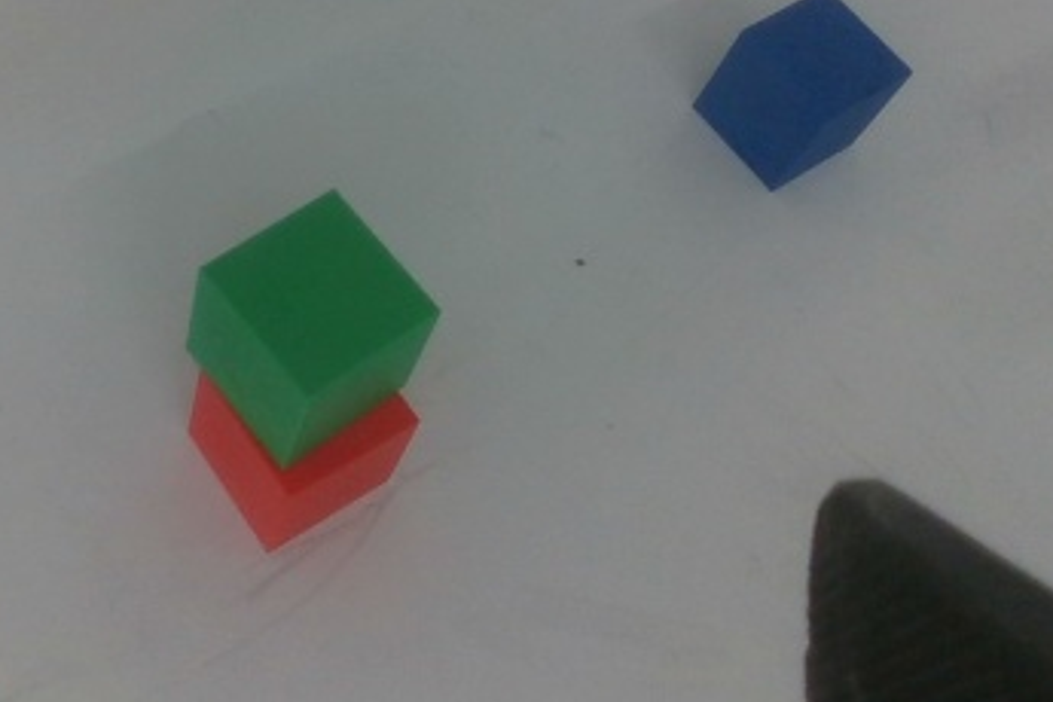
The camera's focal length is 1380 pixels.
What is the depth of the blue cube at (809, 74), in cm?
53.7
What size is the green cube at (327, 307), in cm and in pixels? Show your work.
True size ≈ 6.5 cm
Edges: (223, 390), (390, 257)
Size in pixels = √((390 - 223)² + (390 - 257)²) = 213 px
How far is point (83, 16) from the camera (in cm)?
57.3
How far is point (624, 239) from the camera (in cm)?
54.9
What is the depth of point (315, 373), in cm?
37.3
